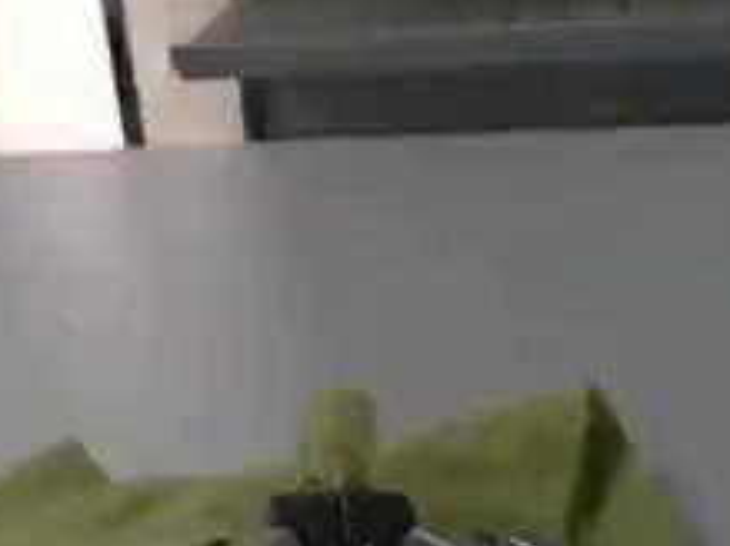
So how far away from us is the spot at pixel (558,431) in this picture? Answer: The spot at pixel (558,431) sits about 0.316m away.
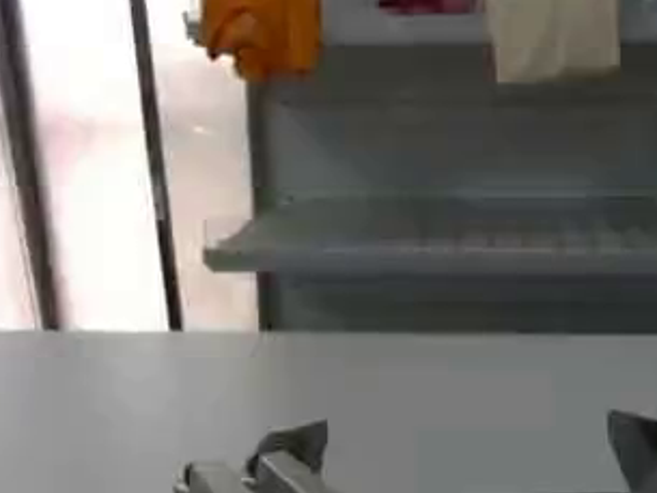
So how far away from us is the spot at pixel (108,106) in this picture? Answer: The spot at pixel (108,106) sits about 1.890m away.
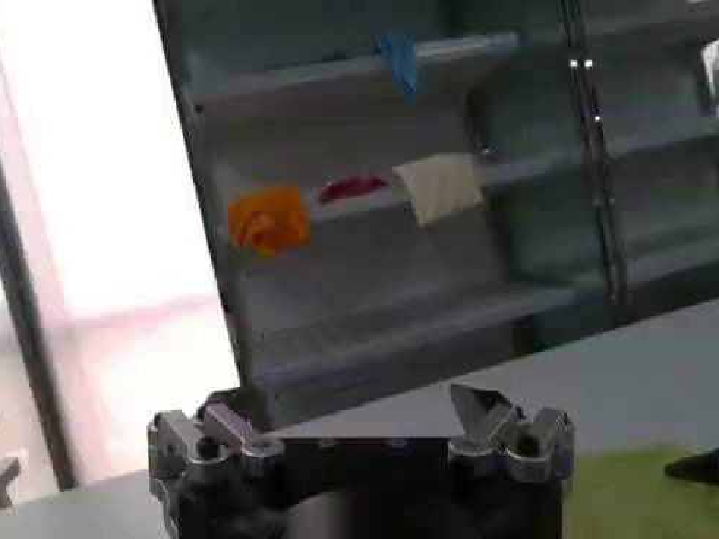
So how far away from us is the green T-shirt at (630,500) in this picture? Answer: The green T-shirt at (630,500) sits about 0.355m away.
